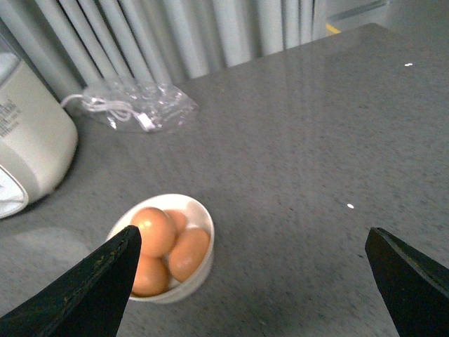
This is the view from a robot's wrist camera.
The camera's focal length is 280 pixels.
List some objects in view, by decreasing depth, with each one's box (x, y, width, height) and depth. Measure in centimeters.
1. clear plastic bag: [81, 78, 117, 55], 53.3 cm
2. white cable: [60, 94, 96, 37], 53.0 cm
3. white appliance: [0, 35, 77, 183], 39.3 cm
4. white bowl: [106, 194, 109, 109], 31.2 cm
5. brown egg: [164, 209, 23, 25], 31.0 cm
6. brown egg: [168, 228, 42, 54], 27.4 cm
7. brown egg: [132, 255, 37, 42], 26.6 cm
8. brown egg: [130, 208, 47, 50], 26.0 cm

